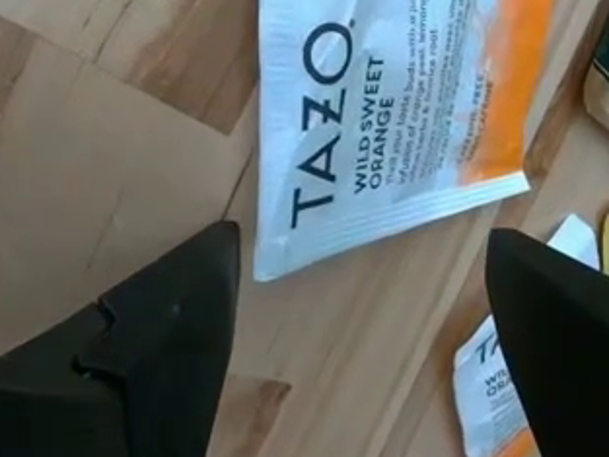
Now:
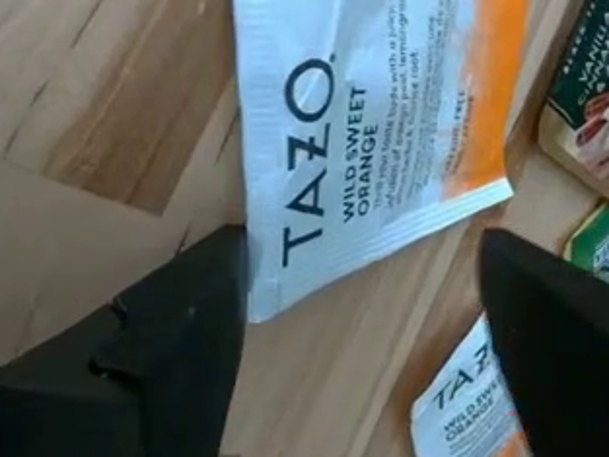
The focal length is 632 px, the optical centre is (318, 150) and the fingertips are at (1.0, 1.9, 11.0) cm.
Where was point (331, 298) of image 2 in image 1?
[366, 254]
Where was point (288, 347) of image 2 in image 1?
[334, 286]
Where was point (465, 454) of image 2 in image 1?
[505, 412]
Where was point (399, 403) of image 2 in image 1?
[443, 349]
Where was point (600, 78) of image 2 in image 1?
out of view
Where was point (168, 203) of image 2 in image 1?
[235, 124]
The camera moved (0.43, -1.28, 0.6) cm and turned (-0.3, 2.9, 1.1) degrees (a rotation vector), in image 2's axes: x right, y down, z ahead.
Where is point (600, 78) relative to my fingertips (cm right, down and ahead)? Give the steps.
Match in image 1: out of view, so can't triangulate
Depth by eye ≈ 18.4 cm
Right of the camera = (x - centre x) * depth / focal length = (600 - 318) * 18.4 / 632 = 8.2 cm
Down from the camera = (y - centre y) * depth / focal length = (78 - 150) * 18.4 / 632 = -2.1 cm
Offset = (right, down, depth) - fingertips = (8.2, -2.1, 18.4) - (1.0, 1.9, 11.0) = (7.2, -4.0, 7.4) cm
Between the fingers? no
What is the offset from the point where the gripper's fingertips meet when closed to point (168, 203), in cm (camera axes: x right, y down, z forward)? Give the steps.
Match in image 1: (235, 124)
Lens distortion: small
Corrected for the turn = (235, 124) rotated by (0.3, -2.9, -1.1) degrees = (202, 122)
Shift in y = 122 - 203 = -81 px
Pixels from centre = 122 - 150 = -28 px
Depth = (focal length * move down - pixels from centre * move ahead) / shift = (632 * (-1.28) - (-28) * 0.6) / (-81) = (-808.96 - (-16.8)) / (-81) = -792.16 / (-81) = 9.8 cm
Right of the camera = (x - centre x) * depth / focal length = (168 - 318) * 9.8 / 632 = -2.3 cm
Down from the camera = (y - centre y) * depth / focal length = (203 - 150) * 9.8 / 632 = 0.8 cm
Offset = (right, down, depth) - fingertips = (-2.3, 0.8, 9.8) - (1.0, 1.9, 11.0) = (-3.3, -1.1, -1.2) cm
Between the fingers? maybe
